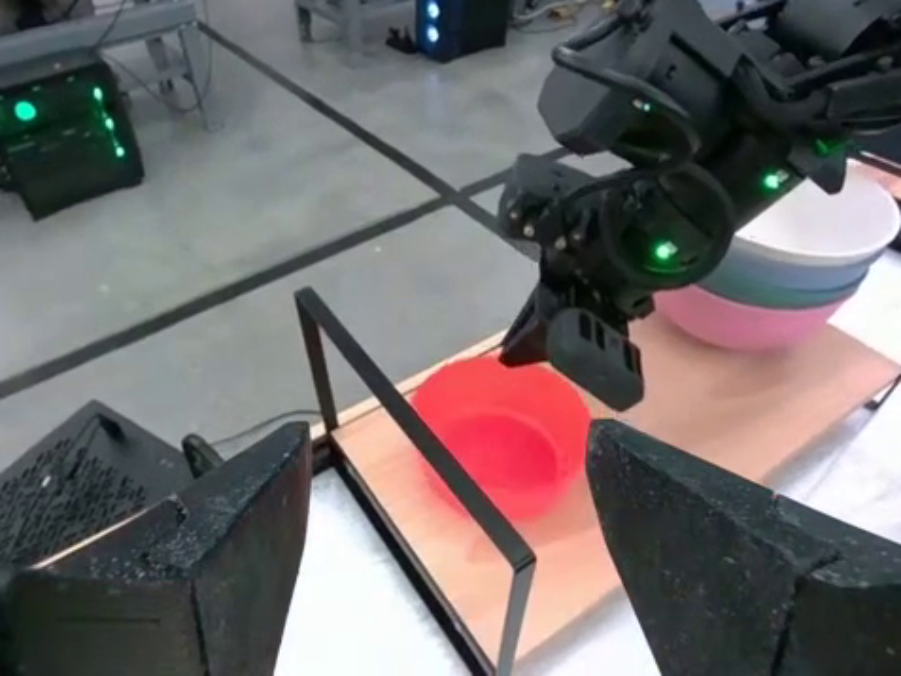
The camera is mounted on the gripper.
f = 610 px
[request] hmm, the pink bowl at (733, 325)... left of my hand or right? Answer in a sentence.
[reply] With the gripper as reference, the pink bowl at (733, 325) sits to the right.
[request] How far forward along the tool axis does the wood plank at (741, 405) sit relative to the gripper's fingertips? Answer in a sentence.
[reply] The along-axis distance from the fingertips to the wood plank at (741, 405) works out to 12.4in.
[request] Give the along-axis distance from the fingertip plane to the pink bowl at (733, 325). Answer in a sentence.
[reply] The along-axis distance from the fingertips to the pink bowl at (733, 325) works out to 13.0in.
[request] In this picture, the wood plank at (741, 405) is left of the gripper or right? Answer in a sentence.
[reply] To grasp the wood plank at (741, 405), the jaws have to slide right.
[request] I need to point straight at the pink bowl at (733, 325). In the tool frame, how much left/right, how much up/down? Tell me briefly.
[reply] It's 9.4in right and 3.4in down in the gripper's frame.
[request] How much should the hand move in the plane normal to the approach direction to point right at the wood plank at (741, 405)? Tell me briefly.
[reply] The gripper should go 9.8in right and 5.7in down.
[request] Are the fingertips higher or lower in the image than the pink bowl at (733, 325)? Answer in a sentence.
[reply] In the image, the fingertips appear lower than the pink bowl at (733, 325).
